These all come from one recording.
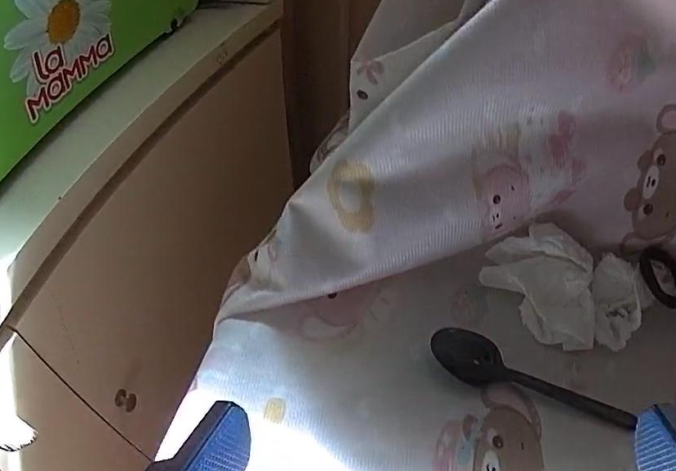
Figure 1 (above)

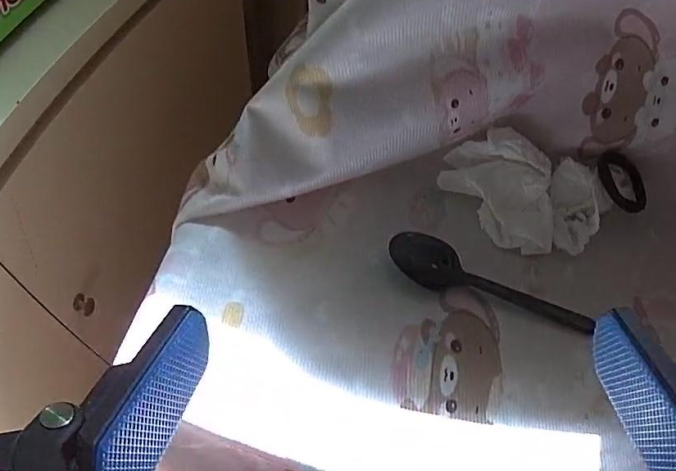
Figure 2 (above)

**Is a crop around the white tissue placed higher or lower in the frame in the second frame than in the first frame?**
higher

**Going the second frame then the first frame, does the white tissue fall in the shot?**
yes

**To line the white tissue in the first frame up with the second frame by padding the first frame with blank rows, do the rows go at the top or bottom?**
bottom

